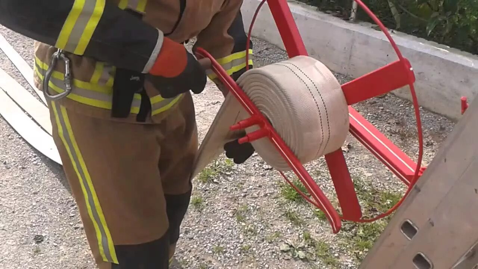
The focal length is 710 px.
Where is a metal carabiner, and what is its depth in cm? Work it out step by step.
Pixel: (65, 79)
Endpoints: (55, 99), (61, 49)
Apparent size = √((61 − 55)² + (99 − 49)²) = 50 px
Actual size ≈ 11.6 cm
Depth = focal length × actual size ÷ apparent size = 710 × 11.6 ÷ 50 = 164.7 cm
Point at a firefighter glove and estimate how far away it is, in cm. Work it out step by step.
Pixel: (176, 71)
Endpoints: (158, 53), (198, 93)
Apparent size = √((198 − 158)² + (93 − 53)²) = 57 px
Actual size ≈ 12.9 cm
Depth = focal length × actual size ÷ apparent size = 710 × 12.9 ÷ 57 = 160.7 cm
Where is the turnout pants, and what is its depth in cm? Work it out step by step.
Pixel: (129, 182)
Endpoints: (114, 120), (146, 267)
Apparent size = √((146 − 114)² + (267 − 120)²) = 150 px
Actual size ≈ 37.7 cm
Depth = focal length × actual size ÷ apparent size = 710 × 37.7 ÷ 150 = 178.4 cm
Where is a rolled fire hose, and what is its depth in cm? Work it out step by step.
Pixel: (286, 111)
Endpoints: (203, 139), (343, 94)
Apparent size = √((343 − 203)² + (139 − 94)²) = 147 px
Actual size ≈ 32.9 cm
Depth = focal length × actual size ÷ apparent size = 710 × 32.9 ÷ 147 = 158.9 cm
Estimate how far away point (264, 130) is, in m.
1.620
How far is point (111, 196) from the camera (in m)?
1.740
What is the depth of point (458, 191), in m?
1.302
